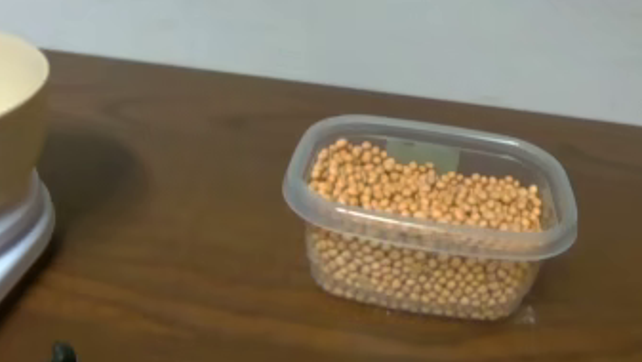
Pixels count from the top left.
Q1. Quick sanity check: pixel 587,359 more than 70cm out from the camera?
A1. no

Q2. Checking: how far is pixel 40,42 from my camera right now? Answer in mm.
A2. 642mm

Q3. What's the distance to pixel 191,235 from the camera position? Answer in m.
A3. 0.403m

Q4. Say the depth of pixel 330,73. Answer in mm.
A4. 610mm

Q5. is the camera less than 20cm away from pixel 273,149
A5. no

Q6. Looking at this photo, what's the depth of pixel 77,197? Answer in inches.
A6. 17.0in

